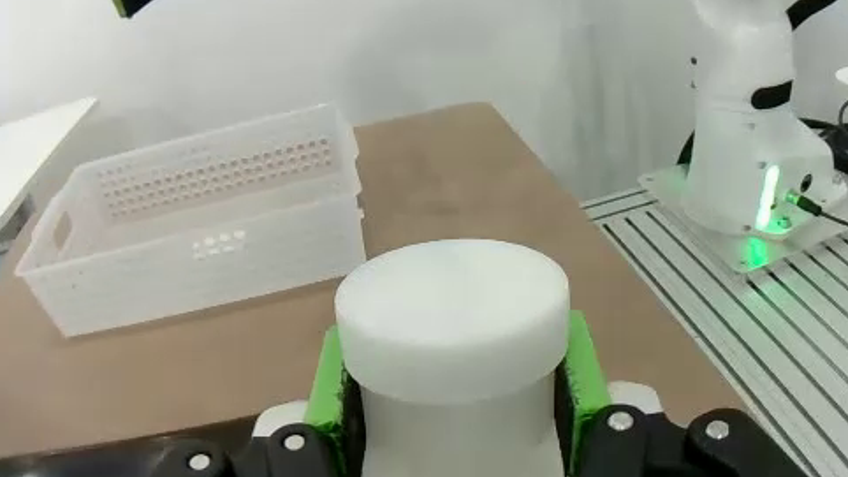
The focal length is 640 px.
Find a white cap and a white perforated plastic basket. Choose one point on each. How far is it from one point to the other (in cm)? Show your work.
White cap: at (453, 319), depth ≈ 11.9 cm
White perforated plastic basket: at (238, 185), depth ≈ 63.4 cm
Offset in the image plane ≈ 20.0 cm
Depth offset = 63.4 - 11.9 = 51.5 cm
Straight-line distance = √(offset in the image plane² + depth offset²) = √(20.0² + 51.5²) = 55.2 cm
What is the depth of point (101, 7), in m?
1.24
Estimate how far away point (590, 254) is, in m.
0.46
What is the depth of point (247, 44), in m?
1.36
